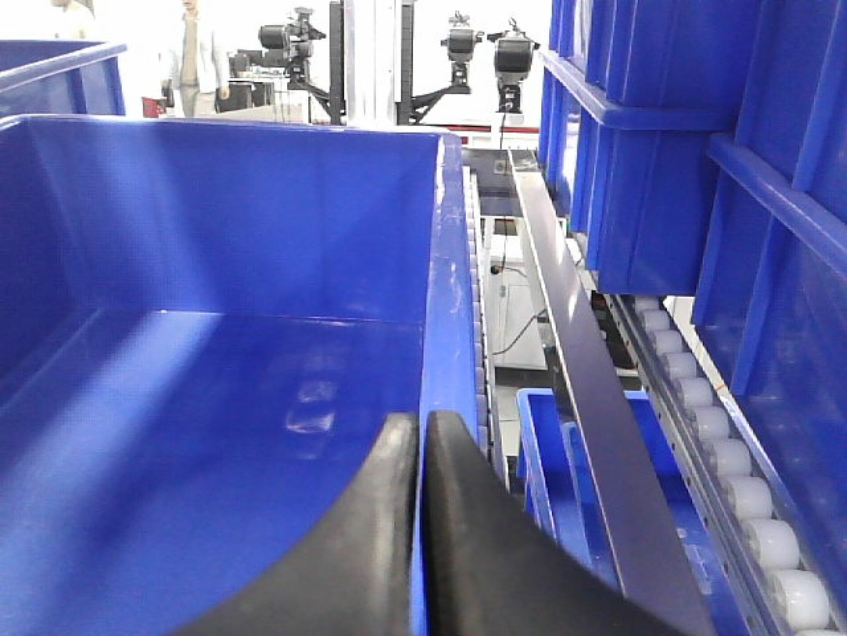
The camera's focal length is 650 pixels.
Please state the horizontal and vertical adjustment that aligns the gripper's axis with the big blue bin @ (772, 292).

0.240 metres to the right, then 0.087 metres down

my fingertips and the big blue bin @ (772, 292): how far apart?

Around 0.405 metres

